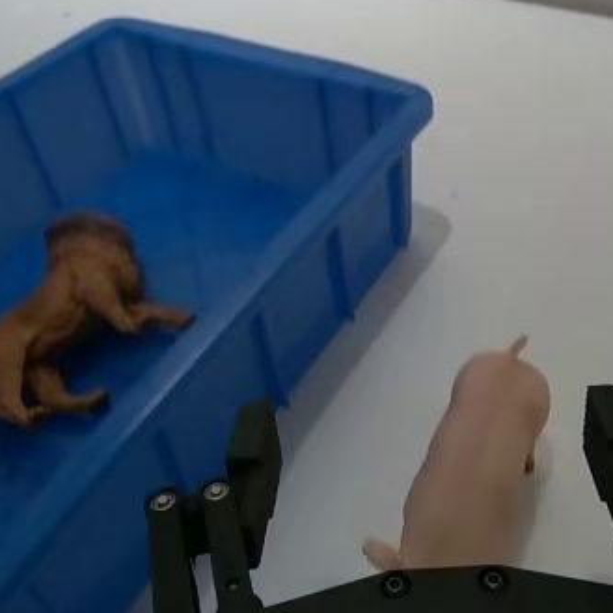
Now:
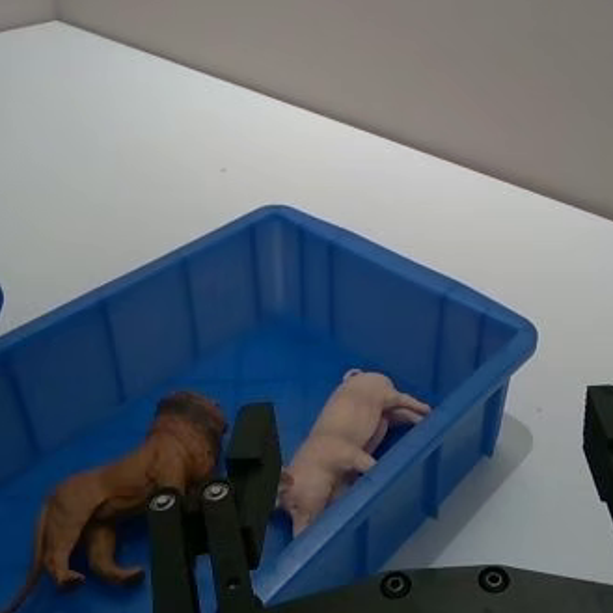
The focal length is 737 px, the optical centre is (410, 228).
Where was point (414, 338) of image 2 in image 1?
[301, 138]
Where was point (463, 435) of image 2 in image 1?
[368, 225]
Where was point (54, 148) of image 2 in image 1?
out of view
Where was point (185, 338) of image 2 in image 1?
[37, 187]
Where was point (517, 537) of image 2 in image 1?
[446, 322]
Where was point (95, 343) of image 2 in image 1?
out of view
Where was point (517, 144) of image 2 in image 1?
out of view
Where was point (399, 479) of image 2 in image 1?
[291, 271]
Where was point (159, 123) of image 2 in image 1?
out of view
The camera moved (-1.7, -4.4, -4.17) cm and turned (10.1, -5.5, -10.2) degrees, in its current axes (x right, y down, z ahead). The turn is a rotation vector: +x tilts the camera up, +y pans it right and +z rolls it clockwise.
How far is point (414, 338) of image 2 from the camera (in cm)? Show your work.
Same point in image 1: (301, 138)
Lens distortion: small
Without the rotation = (301, 138) rotated by (-10.1, 5.5, 10.2) degrees = (379, 257)
Parallax in y = 257 − 338 = -81 px
Pixels from centre = 257 − 228 = 29 px
Depth = (focal length × move down − pixels from centre × move ahead) ÷ parallax = (737 × (-4.4) − 29 × (-4.17)) ÷ (-81) = (-3242.8 − (-120.93)) ÷ (-81) = -3121.87 ÷ (-81) = 38.5 cm
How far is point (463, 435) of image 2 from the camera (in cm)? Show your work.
Same point in image 1: (368, 225)
Lens distortion: small
Without the rotation = (368, 225) rotated by (-10.1, 5.5, 10.2) degrees = (428, 354)
Parallax in y = 354 − 435 = -81 px
Pixels from centre = 354 − 228 = 126 px
Depth = (focal length × move down − pixels from centre × move ahead) ÷ parallax = (737 × (-4.4) − 126 × (-4.17)) ÷ (-81) = (-3242.8 − (-525.42)) ÷ (-81) = -2717.38 ÷ (-81) = 33.5 cm
